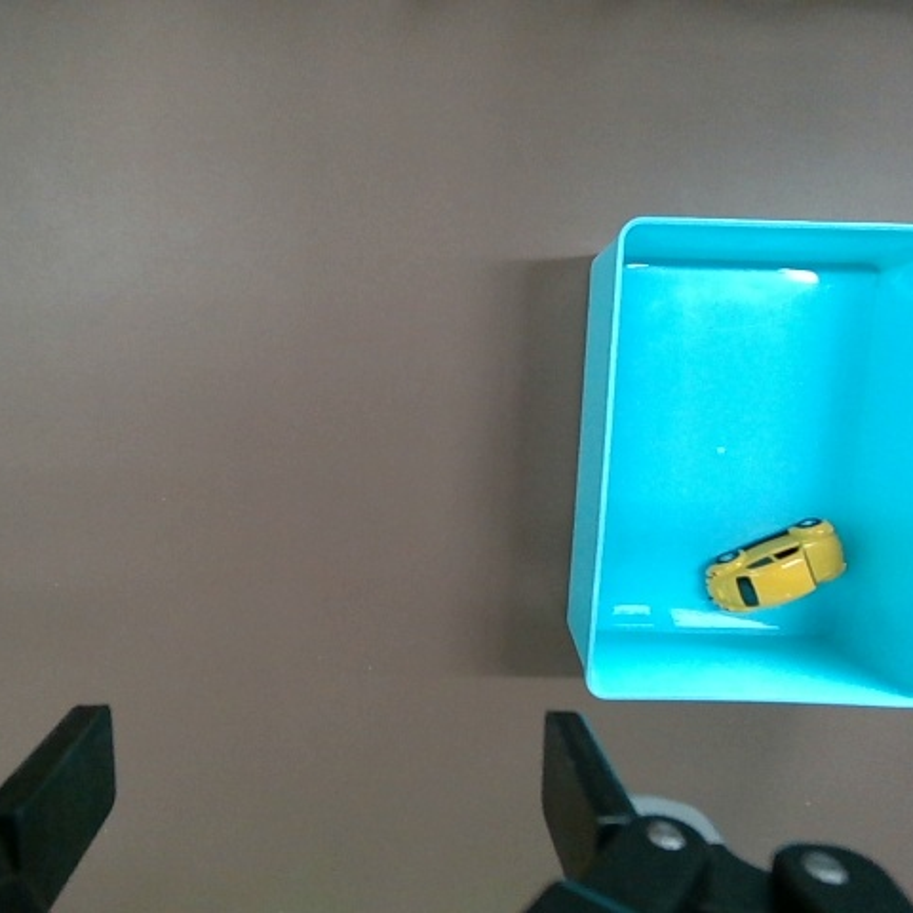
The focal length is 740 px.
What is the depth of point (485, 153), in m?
0.55
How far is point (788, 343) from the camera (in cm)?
56.5
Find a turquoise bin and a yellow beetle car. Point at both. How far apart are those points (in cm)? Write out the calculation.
Turquoise bin: pixel (592, 478), depth: about 51.0 cm
Yellow beetle car: pixel (775, 569), depth: about 55.5 cm
Offset in the image plane: about 16.8 cm
Depth offset = 55.5 - 51.0 = 4.5 cm
Distance = sqrt(offset in the image plane^2 + depth offset^2) = sqrt(16.8^2 + 4.5^2) = 17.4 cm
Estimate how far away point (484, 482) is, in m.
0.59
